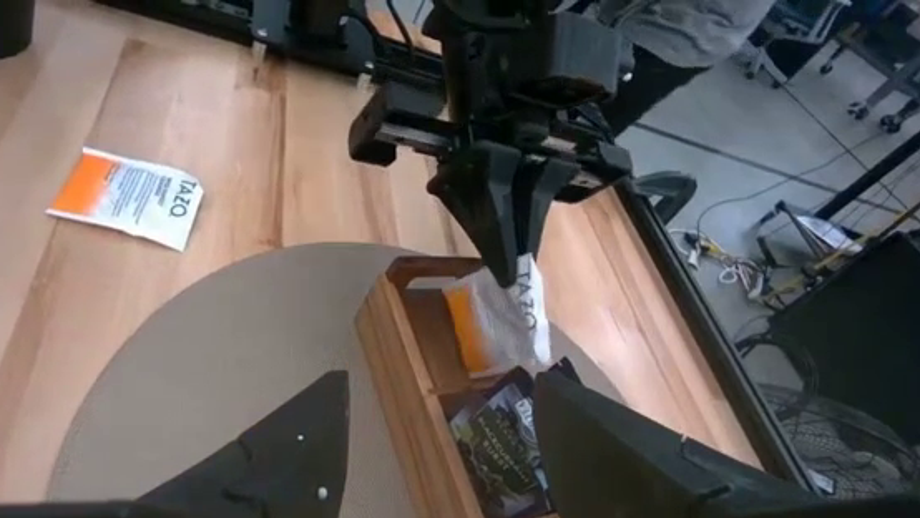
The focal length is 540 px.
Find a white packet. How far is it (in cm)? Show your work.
Location: (133, 196)
Edge pixels: (69, 179), (195, 214)
Apparent size = √((195 - 69)² + (214 - 179)²) = 131 px
Physical size ≈ 8.0 cm
Depth = focal length · physical size / apparent size = 540 · 8.0 / 131 = 33.0 cm
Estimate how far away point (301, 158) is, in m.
0.45
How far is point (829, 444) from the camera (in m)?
1.13
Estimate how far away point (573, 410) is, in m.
0.09
